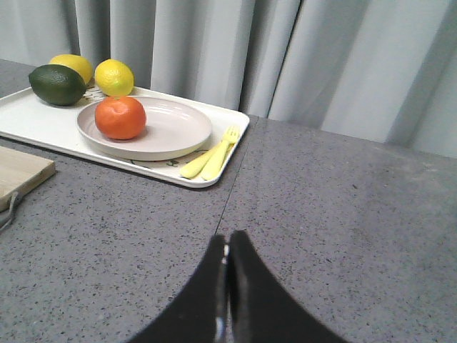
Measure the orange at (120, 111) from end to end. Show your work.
Real span ≈ 6.3 cm
Endpoints: (120, 96), (120, 138)
Span in the image = 138 - 96 = 42 px
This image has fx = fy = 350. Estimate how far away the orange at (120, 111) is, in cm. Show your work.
Depth = focal length · real span / span in the image = 350 · 6.3 / 42 = 52.5 cm
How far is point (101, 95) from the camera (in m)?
0.68
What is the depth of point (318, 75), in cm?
63.3
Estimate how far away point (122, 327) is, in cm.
27.0
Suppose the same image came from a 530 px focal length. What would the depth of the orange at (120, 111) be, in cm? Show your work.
Depth = focal length · real span / span in the image = 530 · 6.3 / 42 = 79.5 cm
